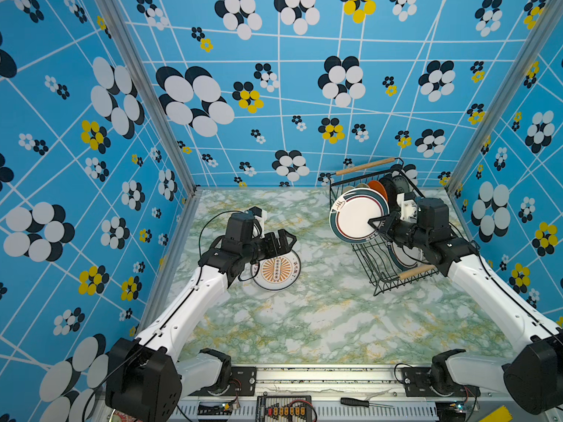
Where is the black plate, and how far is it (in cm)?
(388, 183), 103.9 cm
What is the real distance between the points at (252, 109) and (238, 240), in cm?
56.5
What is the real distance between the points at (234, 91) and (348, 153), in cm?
49.8
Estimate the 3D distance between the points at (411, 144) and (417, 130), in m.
0.067
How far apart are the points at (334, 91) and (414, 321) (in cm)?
80.6
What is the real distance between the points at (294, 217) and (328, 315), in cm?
41.6
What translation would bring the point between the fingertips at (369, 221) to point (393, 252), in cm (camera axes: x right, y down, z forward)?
13.5, 12.0, 19.1
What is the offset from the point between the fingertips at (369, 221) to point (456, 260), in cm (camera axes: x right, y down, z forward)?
11.4, 6.9, -25.4
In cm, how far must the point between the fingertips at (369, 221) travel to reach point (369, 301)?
28.9
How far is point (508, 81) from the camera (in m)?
0.874
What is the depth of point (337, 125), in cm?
103.7
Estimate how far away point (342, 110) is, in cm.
98.7
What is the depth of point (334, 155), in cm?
114.2
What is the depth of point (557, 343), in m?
0.403
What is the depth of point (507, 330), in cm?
45.6
